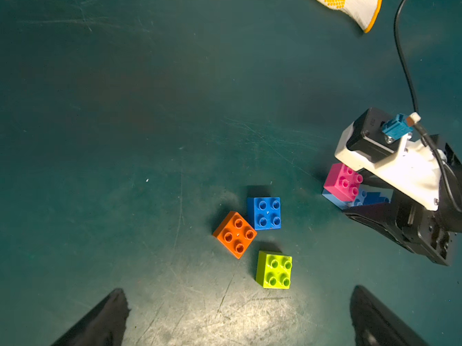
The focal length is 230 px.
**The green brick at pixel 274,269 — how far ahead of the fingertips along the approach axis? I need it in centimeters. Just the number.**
10.1

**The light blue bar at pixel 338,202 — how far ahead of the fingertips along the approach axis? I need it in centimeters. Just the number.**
16.7

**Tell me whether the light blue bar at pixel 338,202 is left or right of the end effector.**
right

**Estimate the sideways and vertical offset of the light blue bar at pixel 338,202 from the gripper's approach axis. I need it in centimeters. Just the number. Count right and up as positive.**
12.2, -9.1

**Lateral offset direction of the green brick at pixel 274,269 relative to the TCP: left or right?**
right

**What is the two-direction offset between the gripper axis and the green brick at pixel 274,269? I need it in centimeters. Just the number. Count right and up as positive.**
3.7, -12.1

